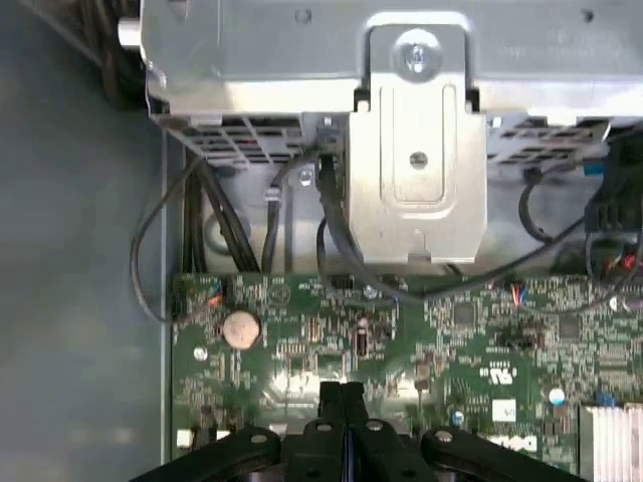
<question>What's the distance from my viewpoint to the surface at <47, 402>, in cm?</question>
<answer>12.3 cm</answer>
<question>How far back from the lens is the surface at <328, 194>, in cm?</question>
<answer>15.3 cm</answer>
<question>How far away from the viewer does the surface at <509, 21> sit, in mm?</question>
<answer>139 mm</answer>
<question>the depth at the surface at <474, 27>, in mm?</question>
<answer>140 mm</answer>
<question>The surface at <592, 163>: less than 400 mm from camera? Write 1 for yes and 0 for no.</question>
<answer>1</answer>
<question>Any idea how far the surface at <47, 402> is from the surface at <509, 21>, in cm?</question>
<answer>20.0 cm</answer>
